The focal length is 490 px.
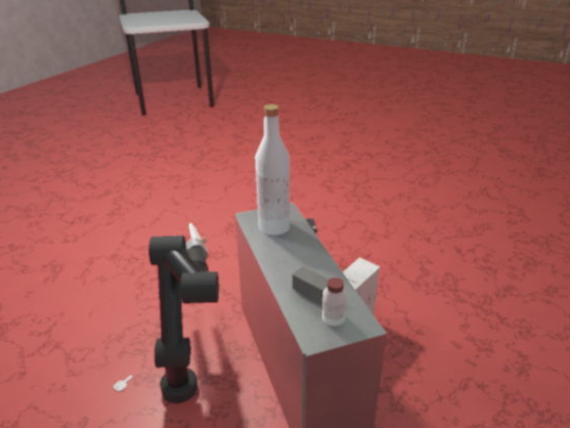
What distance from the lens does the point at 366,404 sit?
993 mm

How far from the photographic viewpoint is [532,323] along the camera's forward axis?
1.36 metres

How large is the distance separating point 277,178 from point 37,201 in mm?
1283

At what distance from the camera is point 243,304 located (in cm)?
138.5

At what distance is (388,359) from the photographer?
125.2 cm

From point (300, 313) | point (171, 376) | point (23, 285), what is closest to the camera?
point (300, 313)

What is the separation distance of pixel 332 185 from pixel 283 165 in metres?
0.97

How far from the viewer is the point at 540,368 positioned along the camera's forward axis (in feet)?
4.01

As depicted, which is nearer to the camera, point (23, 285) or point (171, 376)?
point (171, 376)

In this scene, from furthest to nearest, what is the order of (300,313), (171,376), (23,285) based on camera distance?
(23,285), (171,376), (300,313)

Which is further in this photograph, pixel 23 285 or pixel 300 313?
pixel 23 285

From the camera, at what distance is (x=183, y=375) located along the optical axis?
113.4 cm

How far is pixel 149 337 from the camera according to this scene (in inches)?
52.31

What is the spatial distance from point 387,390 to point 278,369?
0.934ft

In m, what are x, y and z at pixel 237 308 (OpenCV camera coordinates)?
(-0.135, 0.272, 1.419)

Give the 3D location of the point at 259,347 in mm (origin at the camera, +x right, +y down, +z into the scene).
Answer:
(-65, 341, 1262)

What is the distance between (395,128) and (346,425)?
1835mm

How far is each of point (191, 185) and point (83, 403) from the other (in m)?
1.06

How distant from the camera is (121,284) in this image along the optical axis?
1518 millimetres

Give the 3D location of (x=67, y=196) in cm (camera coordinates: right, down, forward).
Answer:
(-86.9, -7.1, 198.6)

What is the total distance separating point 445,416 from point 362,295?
12.97 inches

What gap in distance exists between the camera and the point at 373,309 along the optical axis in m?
1.33
